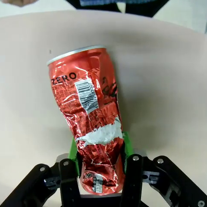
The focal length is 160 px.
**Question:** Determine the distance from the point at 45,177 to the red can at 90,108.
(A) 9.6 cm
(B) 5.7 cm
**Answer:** B

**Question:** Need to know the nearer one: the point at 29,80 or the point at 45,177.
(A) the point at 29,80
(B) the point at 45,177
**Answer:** B

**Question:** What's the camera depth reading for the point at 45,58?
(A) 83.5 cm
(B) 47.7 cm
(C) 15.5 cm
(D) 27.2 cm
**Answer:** C

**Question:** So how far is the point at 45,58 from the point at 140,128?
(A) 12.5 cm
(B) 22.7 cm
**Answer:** A

